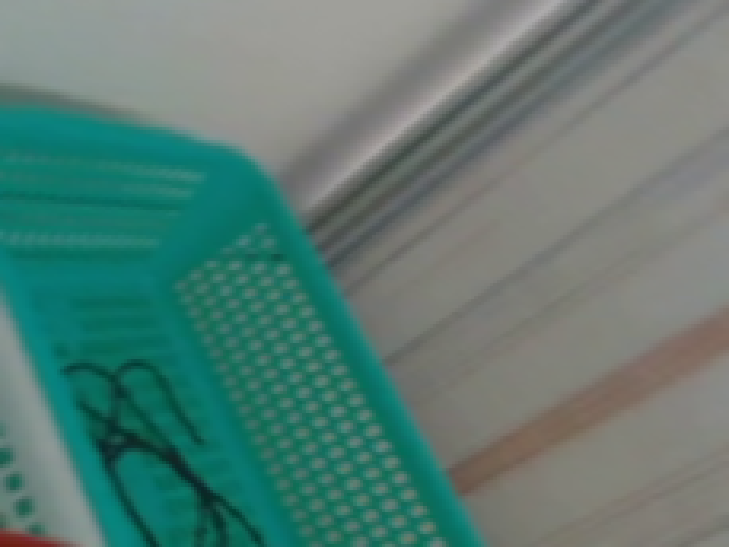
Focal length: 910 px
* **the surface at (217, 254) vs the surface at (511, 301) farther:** The surface at (511, 301).
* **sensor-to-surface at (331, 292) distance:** 22.7in.
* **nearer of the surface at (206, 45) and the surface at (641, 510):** The surface at (206, 45).
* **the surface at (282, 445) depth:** 22.6in.
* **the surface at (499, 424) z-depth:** 30.6in.
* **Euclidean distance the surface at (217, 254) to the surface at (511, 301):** 11.0in.
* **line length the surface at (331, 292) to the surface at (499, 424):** 10.5in.
